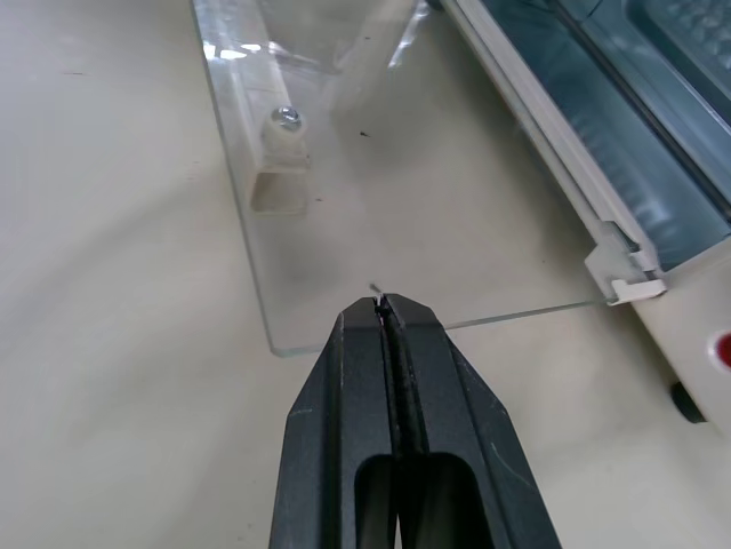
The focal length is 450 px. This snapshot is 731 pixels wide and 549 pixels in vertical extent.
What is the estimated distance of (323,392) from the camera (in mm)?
68

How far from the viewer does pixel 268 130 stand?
0.508ft

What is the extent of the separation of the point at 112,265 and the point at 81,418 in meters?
0.04

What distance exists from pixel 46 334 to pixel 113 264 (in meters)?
0.03

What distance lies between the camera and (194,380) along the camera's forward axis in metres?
0.11

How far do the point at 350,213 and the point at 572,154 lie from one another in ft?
0.32

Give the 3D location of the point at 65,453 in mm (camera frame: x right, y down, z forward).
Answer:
(-62, 38, 95)

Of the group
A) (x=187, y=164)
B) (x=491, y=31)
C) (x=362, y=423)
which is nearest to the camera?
(x=362, y=423)

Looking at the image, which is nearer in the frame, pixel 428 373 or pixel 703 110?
pixel 428 373

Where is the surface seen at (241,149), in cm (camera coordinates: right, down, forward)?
(-4.1, -4.3, 15.6)

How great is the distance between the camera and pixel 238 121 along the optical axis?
0.531ft

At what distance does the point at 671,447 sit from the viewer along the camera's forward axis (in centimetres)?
16.0

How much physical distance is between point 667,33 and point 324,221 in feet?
0.94

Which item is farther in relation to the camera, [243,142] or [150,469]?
[243,142]

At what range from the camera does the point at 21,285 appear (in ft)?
0.36

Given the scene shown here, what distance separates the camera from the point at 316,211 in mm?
156

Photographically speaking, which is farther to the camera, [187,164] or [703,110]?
[703,110]

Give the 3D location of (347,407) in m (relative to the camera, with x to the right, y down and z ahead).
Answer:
(-0.002, 0.019, 0.063)

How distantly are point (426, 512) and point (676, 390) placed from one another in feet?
0.53

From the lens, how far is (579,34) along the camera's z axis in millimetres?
311

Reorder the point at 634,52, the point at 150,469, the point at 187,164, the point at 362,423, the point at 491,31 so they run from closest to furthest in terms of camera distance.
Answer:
the point at 362,423 → the point at 150,469 → the point at 187,164 → the point at 491,31 → the point at 634,52

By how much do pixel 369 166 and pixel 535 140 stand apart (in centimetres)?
7.5

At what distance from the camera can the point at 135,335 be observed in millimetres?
114
